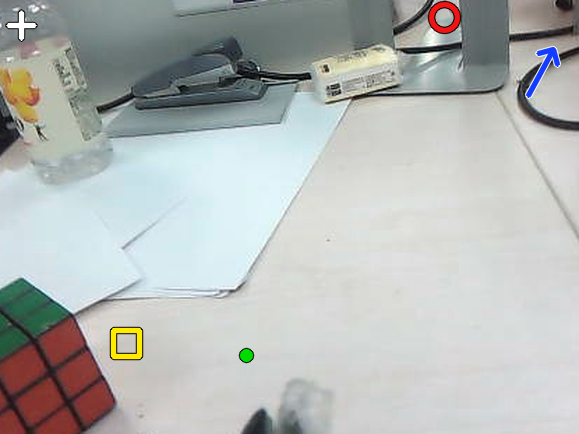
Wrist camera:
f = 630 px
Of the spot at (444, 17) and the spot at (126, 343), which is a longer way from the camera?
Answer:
the spot at (444, 17)
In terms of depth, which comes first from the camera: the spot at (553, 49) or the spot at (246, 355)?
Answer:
the spot at (246, 355)
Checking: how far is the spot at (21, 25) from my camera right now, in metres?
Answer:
0.494 m
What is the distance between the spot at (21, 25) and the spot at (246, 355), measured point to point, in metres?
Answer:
0.325 m
